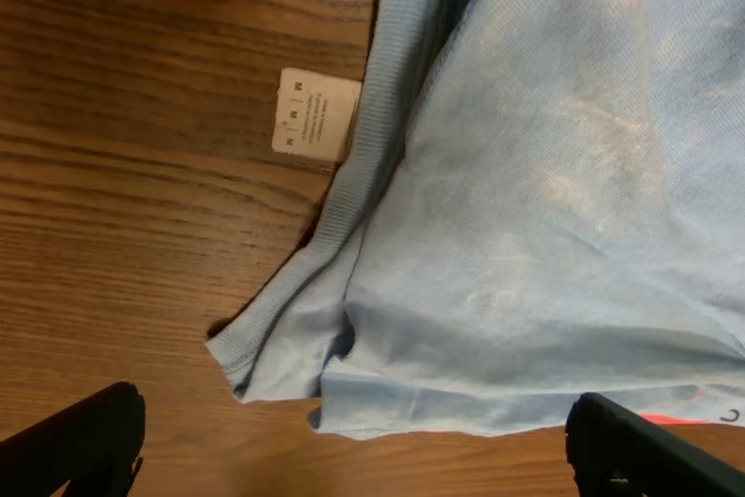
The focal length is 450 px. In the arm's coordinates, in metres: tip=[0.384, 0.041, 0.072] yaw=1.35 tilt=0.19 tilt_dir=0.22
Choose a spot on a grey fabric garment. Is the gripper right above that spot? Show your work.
Grey fabric garment: pixel (567, 261)
Where the gripper would land: (339, 211)
Gap right in the image ~ 0.093 m
Gap up in the image ~ -0.027 m
Image right, in the arm's axes = (cos(yaw), sin(yaw)) = (cos(1.35), sin(1.35)) = (0.219, 0.976)
Image up, in the arm's axes = (-sin(yaw), cos(yaw)) = (-0.976, 0.219)
Move = gap right * image right + gap up * image up = 0.093 * (0.219, 0.976) + (-0.027) * (-0.976, 0.219) = (0.047, 0.085) m
New position = tip + move = (0.384, 0.041) + (0.047, 0.085) = (0.431, 0.126) m
Distance to move = sqrt(0.047**2 + 0.085**2) = 0.097 m
Lined up (within 0.02 m)? 0.097 >= 0.02, so no
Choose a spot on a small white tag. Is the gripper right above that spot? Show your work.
Small white tag: pixel (319, 97)
Where the gripper would land: (339, 211)
Gap right in the image ~ -0.005 m
Gap up in the image ~ 0.041 m
Image right, in the arm's axes = (cos(yaw), sin(yaw)) = (cos(1.35), sin(1.35)) = (0.219, 0.976)
Image up, in the arm's axes = (-sin(yaw), cos(yaw)) = (-0.976, 0.219)
Move = gap right * image right + gap up * image up = -0.005 * (0.219, 0.976) + 0.041 * (-0.976, 0.219) = (-0.041, 0.004) m
New position = tip + move = (0.384, 0.041) + (-0.041, 0.004) = (0.343, 0.045) m
Distance to move = sqrt((-0.041)**2 + 0.004**2) = 0.041 m
Lined up (within 0.02 m)? 0.041 >= 0.02, so no
